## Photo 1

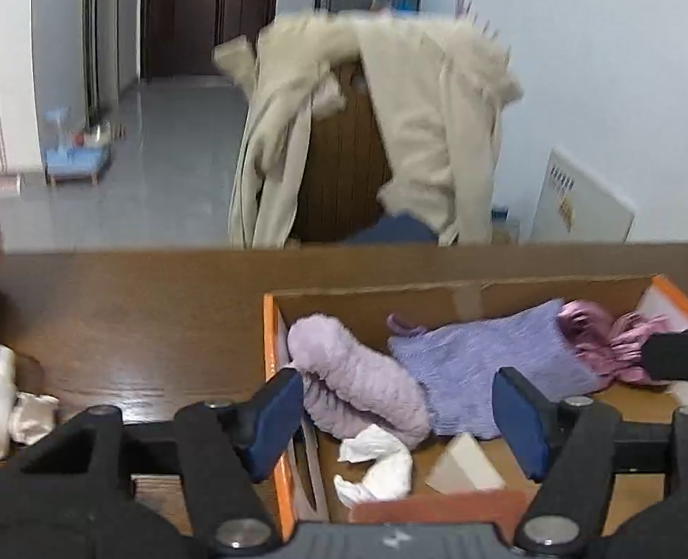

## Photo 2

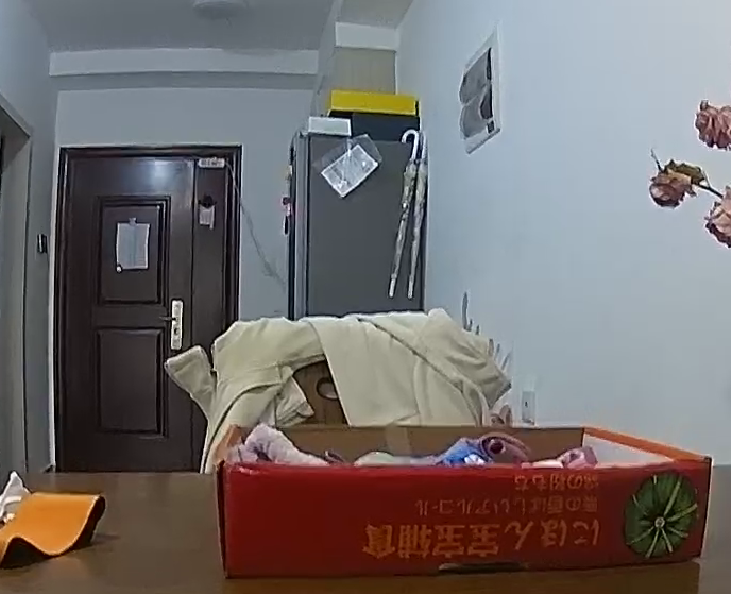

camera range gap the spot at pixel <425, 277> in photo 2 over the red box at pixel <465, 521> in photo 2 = 293.9 cm
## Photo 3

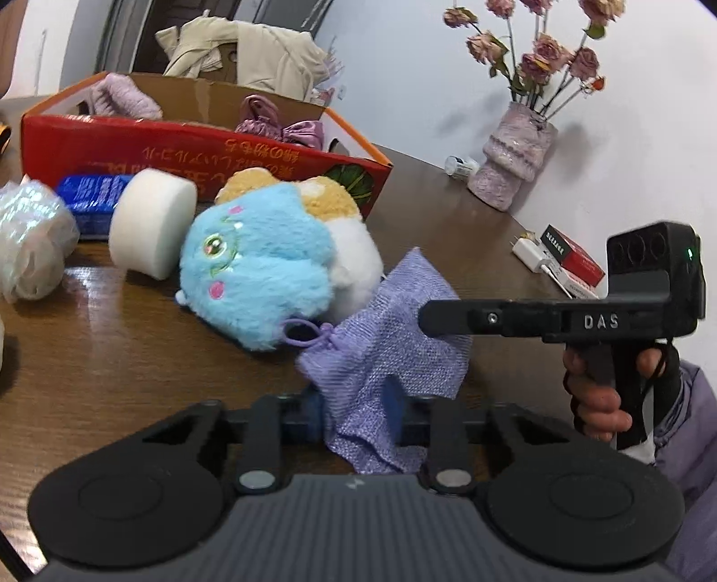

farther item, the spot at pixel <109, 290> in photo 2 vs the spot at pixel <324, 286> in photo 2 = the spot at pixel <109, 290> in photo 2
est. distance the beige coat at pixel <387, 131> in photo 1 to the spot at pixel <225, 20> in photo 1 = 370.7 cm
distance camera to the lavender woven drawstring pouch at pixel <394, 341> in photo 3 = 16.3 cm
